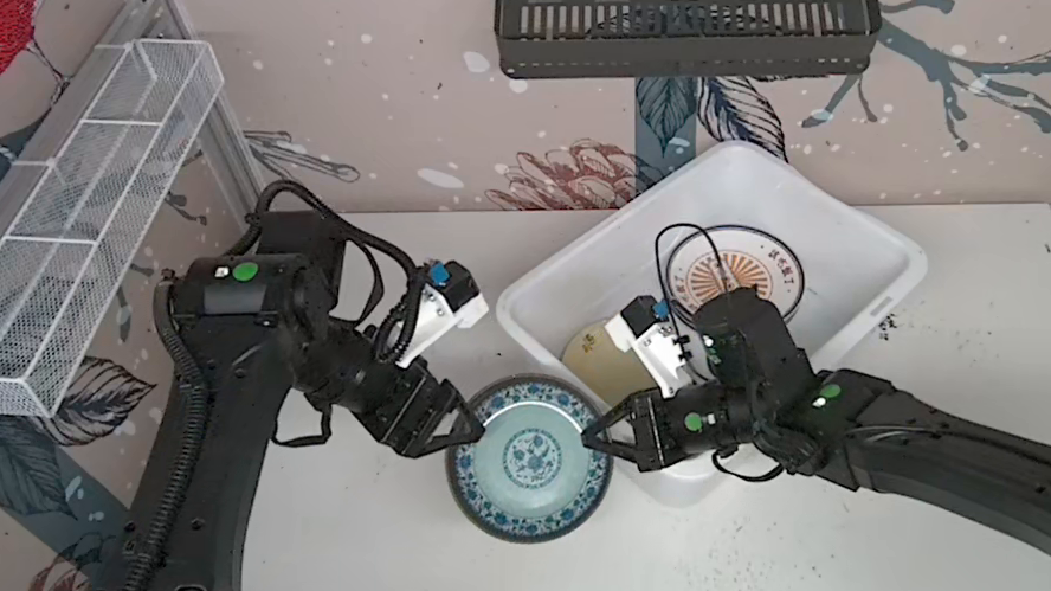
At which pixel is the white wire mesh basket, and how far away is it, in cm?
(33, 307), 73.9 cm
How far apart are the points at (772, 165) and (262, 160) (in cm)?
70.5
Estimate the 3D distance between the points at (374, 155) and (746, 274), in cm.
53.9
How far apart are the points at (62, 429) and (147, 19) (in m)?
0.45
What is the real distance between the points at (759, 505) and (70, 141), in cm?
78.3
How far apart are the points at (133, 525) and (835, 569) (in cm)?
68.5
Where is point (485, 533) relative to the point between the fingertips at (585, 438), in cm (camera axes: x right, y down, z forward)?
-8.6, 7.8, -3.6
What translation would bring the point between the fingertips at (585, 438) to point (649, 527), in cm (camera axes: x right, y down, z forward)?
6.2, 12.0, 13.6
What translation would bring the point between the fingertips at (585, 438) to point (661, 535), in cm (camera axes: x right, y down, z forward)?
7.6, 13.2, 14.7
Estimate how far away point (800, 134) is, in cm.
117.6
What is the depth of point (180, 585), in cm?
42.6
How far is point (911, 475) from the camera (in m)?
0.58
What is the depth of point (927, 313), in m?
1.13
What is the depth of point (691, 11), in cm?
106.3
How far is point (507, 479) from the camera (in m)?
0.79
